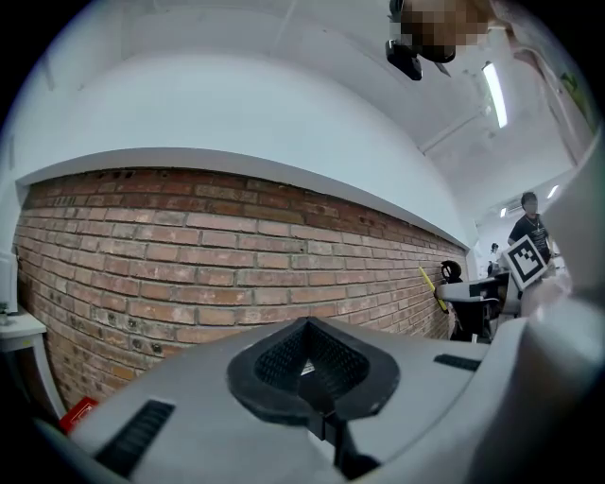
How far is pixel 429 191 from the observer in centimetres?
107.8

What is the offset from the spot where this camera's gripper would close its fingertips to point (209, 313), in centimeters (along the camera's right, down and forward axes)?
(-28.4, 15.2, 23.8)

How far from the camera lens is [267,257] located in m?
0.465

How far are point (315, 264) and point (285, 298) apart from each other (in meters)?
0.167

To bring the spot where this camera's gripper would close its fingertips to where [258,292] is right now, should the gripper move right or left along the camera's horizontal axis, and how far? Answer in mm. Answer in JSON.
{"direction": "left", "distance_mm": 150}

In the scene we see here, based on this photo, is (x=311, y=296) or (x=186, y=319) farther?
(x=311, y=296)

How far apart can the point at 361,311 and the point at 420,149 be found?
2506 mm

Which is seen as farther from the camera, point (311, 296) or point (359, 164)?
point (359, 164)

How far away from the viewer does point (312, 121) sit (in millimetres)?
568

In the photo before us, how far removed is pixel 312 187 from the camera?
0.547m

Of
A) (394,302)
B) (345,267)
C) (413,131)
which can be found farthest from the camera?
(413,131)

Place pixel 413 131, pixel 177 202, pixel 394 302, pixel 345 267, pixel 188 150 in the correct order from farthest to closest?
pixel 413 131
pixel 394 302
pixel 345 267
pixel 177 202
pixel 188 150

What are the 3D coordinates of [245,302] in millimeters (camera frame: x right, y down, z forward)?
(-179, 180, 399)

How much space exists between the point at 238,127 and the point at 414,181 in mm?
1234

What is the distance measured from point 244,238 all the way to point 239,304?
0.211 m

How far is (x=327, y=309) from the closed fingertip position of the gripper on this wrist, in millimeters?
442

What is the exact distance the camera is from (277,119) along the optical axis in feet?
1.559

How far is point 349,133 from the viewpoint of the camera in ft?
2.216

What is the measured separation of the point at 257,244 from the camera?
464 millimetres

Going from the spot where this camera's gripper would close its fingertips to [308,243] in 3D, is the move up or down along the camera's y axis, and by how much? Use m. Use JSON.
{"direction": "up", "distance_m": 0.053}

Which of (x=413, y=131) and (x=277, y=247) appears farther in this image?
(x=413, y=131)

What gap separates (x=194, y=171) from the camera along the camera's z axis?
1.399ft

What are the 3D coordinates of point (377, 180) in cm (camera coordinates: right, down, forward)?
(37.1, -31.8, 63.7)

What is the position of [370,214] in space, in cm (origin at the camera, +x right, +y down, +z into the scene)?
(37.2, -16.4, 75.1)

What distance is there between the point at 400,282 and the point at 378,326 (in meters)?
0.303

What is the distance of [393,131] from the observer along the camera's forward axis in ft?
3.909

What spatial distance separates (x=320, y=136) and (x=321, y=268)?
578 mm
